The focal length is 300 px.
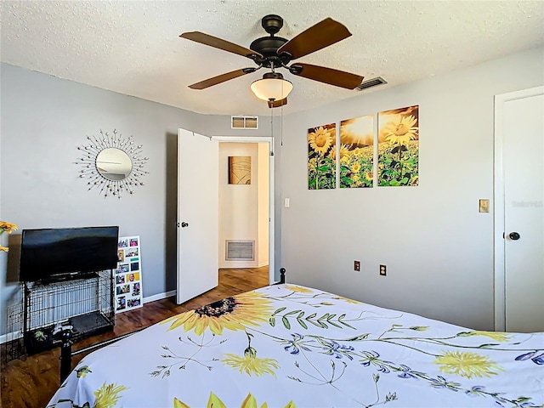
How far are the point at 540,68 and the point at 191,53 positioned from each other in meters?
2.73

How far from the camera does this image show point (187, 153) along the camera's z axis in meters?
3.63

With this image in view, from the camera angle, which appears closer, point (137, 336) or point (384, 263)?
point (137, 336)

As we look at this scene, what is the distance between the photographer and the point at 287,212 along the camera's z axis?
420 cm

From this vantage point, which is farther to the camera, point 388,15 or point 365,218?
point 365,218

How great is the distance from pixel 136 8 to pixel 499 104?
9.30 ft

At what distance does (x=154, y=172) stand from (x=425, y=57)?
3082 mm

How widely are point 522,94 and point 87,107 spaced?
3.97 meters

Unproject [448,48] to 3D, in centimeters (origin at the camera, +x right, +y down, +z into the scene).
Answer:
(137, -121, 234)

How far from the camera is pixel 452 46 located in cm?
229

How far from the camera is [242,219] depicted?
5.59 m

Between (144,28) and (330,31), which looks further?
(144,28)

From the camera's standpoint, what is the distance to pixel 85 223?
3100 mm

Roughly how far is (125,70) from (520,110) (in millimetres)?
3372

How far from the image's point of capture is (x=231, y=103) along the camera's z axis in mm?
3646

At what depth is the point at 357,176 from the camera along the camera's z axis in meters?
3.47

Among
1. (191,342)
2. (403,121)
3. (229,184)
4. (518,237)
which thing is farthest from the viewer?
(229,184)

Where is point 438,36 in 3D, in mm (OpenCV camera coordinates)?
(1186, -1199, 2146)

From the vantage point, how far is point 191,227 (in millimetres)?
3725

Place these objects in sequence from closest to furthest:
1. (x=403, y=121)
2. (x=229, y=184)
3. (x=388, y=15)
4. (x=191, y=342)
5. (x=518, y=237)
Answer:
(x=191, y=342), (x=388, y=15), (x=518, y=237), (x=403, y=121), (x=229, y=184)

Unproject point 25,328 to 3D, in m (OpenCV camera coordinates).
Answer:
(-2.08, 1.05, 2.53)

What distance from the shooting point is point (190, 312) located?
1604mm

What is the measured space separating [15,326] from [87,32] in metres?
2.52
